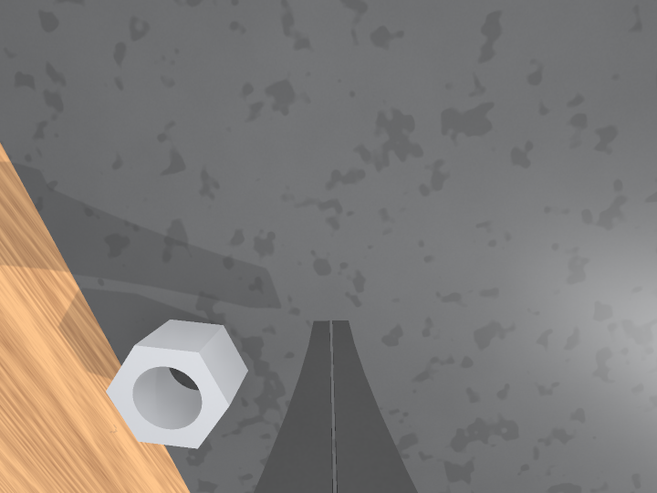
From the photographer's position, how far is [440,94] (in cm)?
9.5

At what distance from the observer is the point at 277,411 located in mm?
120

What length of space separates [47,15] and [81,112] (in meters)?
0.032

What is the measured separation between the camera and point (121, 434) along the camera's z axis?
12.7cm

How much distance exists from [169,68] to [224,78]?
20mm

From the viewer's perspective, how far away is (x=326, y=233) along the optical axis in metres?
0.105

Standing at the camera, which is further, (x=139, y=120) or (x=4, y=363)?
(x=4, y=363)

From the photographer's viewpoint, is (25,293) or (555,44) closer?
(555,44)

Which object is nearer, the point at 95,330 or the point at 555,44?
the point at 555,44

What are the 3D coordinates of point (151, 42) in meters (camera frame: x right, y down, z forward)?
(-0.061, -0.070, 0.096)

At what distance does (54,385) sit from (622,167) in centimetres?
24.3

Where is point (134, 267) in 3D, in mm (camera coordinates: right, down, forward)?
(-78, 8, 111)

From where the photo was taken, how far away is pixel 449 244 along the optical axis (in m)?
0.104

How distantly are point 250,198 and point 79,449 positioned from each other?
144 mm

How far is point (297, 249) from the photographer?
0.351 ft

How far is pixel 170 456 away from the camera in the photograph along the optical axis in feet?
0.420

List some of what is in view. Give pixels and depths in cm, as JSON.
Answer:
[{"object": "nut", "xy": [165, 397], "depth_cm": 11.1}]

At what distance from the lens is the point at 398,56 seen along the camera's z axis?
9.4 cm
